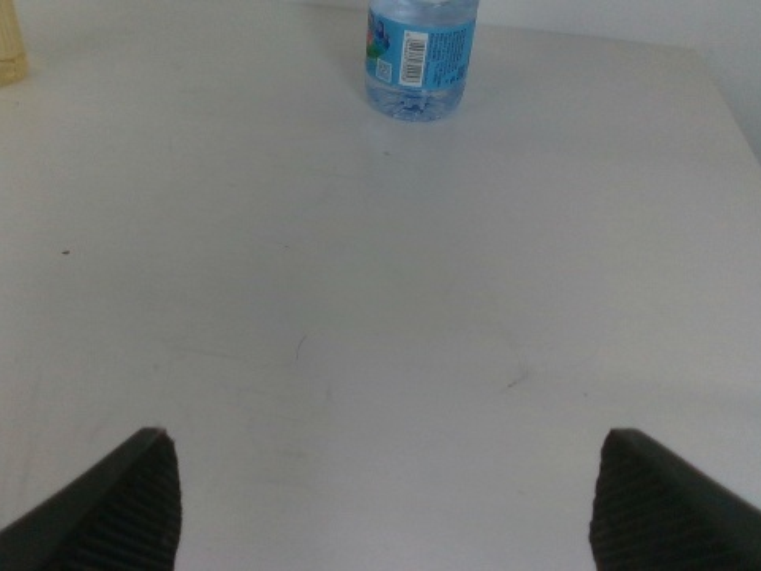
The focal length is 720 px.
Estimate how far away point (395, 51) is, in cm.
44.2
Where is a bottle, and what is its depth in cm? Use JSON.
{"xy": [419, 29], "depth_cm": 43.0}
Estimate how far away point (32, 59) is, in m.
0.493
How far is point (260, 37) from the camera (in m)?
0.546
